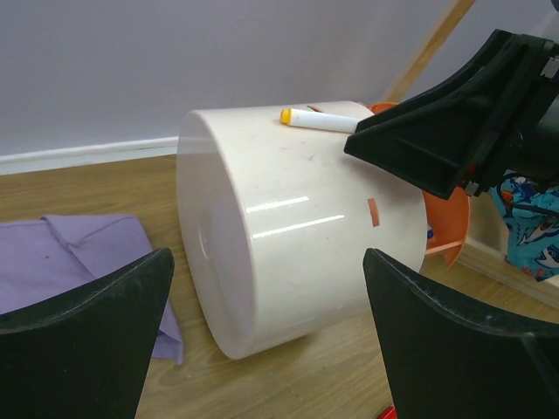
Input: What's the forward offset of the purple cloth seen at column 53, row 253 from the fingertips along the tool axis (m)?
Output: 0.123 metres.
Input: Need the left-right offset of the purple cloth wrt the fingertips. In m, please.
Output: Best guess: 0.243 metres left.
